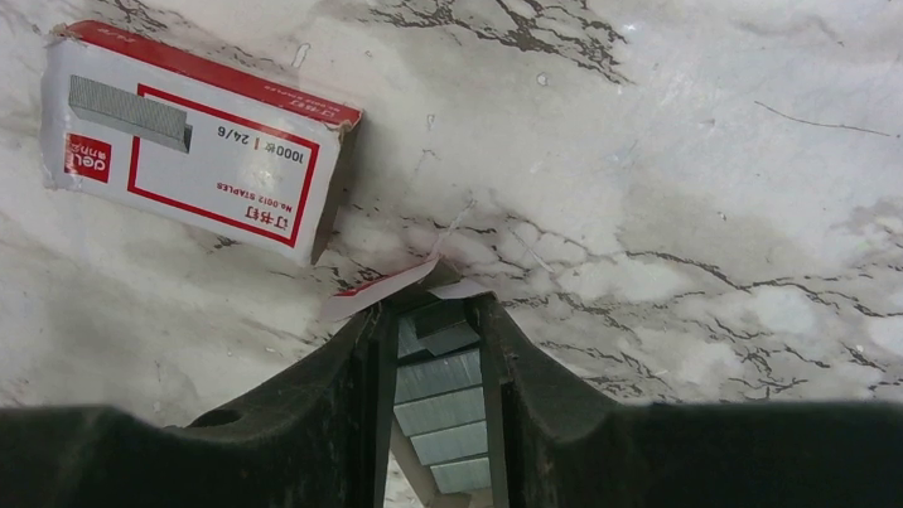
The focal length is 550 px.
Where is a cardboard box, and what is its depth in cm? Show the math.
Pixel: (179, 136)
Edges: (165, 216), (214, 63)
Span in pixels = √((214 − 165)² + (216 − 63)²) = 161 px
True span ≈ 3.9 cm
Distance from the camera = focal length × true span ÷ span in pixels = 550 × 3.9 ÷ 161 = 13.3 cm
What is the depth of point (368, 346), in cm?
10.6
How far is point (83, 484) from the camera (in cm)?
3.1
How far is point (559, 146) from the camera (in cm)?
13.9
